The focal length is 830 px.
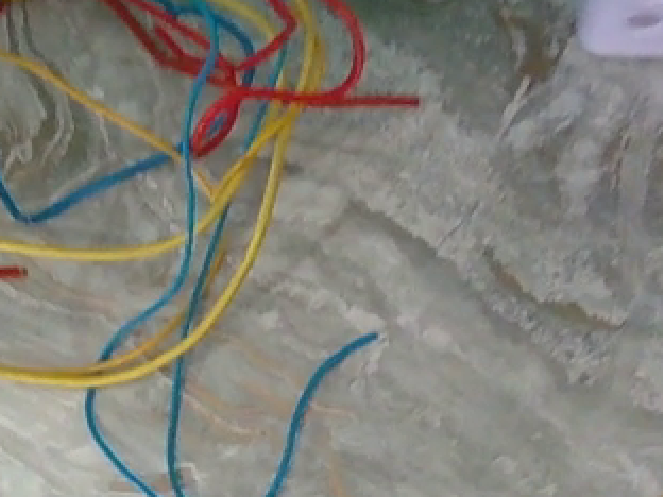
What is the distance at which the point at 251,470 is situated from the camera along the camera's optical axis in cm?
22.6

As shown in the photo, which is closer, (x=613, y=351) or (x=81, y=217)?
(x=613, y=351)

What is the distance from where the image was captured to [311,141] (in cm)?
25.9

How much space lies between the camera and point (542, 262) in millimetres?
239

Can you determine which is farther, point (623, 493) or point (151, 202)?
point (151, 202)

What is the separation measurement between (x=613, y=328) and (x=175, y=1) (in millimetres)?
171

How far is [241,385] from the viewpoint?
0.769ft

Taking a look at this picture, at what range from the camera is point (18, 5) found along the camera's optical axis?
291 millimetres

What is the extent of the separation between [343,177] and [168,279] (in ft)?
0.200

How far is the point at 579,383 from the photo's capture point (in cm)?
22.6

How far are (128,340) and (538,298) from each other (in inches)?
4.61

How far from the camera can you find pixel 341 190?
0.827ft

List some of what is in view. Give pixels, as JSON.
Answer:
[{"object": "cables", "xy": [75, 122]}]

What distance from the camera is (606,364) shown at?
0.228m

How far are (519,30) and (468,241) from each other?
7.2 centimetres

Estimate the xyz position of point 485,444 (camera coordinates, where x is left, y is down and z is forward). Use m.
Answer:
(-0.039, 0.051, 0.223)

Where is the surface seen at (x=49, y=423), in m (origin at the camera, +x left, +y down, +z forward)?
(0.082, 0.051, 0.236)
